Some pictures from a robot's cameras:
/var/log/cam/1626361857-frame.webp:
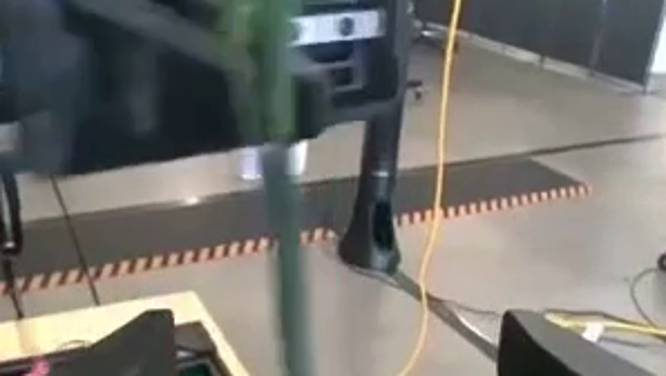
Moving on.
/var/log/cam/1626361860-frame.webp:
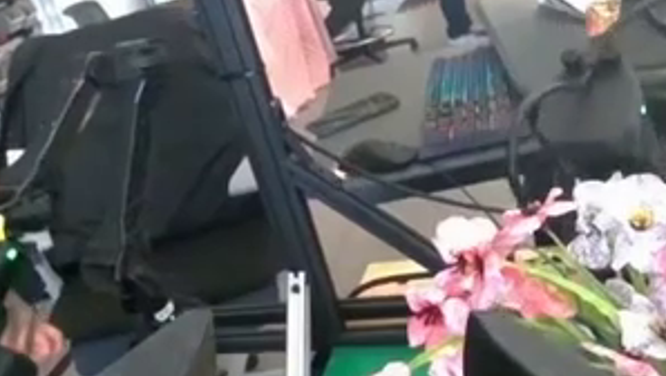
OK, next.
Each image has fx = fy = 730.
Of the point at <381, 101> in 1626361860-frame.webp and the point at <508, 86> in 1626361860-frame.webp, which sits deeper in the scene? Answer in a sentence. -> The point at <381, 101> in 1626361860-frame.webp sits farther back.
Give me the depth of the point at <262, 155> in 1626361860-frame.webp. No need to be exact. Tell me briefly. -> Roughly 0.7 m.
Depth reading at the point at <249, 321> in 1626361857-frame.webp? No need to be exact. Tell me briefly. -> Somewhere near 2.5 m.
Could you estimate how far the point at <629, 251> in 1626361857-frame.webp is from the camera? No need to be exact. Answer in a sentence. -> That's 3.3 m.
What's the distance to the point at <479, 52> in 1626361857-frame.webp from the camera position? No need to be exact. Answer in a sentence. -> It's 6.6 m away.
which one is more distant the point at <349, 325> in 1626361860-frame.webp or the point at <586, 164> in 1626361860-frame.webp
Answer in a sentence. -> It's the point at <349, 325> in 1626361860-frame.webp.
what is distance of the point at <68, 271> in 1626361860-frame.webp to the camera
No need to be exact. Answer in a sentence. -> I'd say 1.8 m.
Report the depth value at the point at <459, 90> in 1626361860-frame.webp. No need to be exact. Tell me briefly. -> Close to 1.2 m.
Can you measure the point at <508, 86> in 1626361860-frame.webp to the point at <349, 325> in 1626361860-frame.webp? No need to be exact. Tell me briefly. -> 0.5 m or so.
